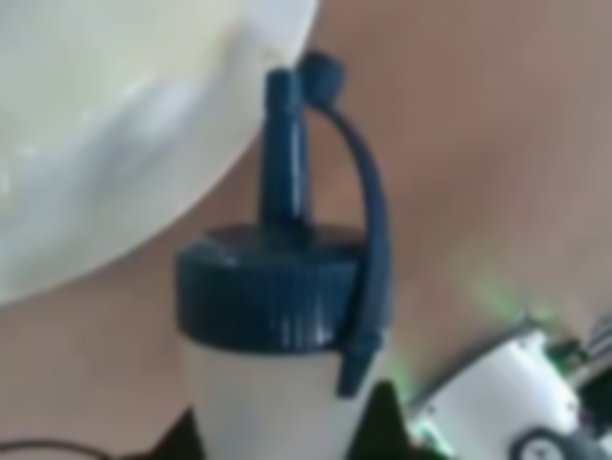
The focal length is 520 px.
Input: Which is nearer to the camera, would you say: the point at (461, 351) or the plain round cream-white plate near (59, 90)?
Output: Comparing how far the point at (461, 351) and the plain round cream-white plate near (59, 90) are from the camera, the nearer is the plain round cream-white plate near (59, 90).
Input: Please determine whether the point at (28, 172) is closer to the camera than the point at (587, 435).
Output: Yes.
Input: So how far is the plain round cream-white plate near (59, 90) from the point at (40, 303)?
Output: The plain round cream-white plate near (59, 90) and the point at (40, 303) sit about 91 mm from each other.
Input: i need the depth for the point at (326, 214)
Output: The point at (326, 214) is at a depth of 238 mm.
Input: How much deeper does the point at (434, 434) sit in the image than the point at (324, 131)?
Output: Seen from the camera, the point at (434, 434) lies further off than the point at (324, 131) by about 353 mm.
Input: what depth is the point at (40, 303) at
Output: The picture puts the point at (40, 303) at a depth of 193 mm.
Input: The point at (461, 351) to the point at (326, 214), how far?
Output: The 3D distance between the point at (461, 351) and the point at (326, 214) comes to 344 mm.
